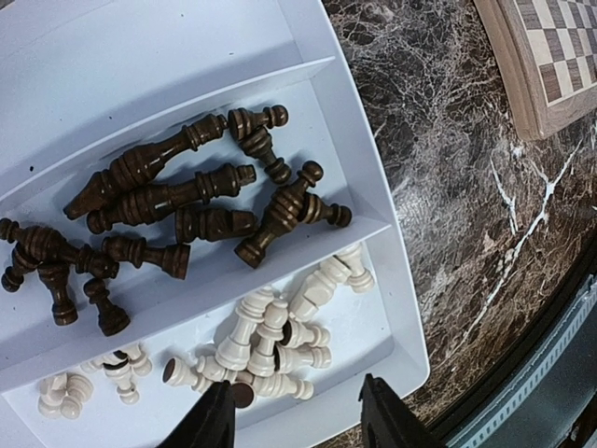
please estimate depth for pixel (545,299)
25.3cm
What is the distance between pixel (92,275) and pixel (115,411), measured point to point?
8.9cm
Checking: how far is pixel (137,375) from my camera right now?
15.3cm
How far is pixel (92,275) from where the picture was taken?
13.9cm
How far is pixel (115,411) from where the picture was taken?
15.2cm
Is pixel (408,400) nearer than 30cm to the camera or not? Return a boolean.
true
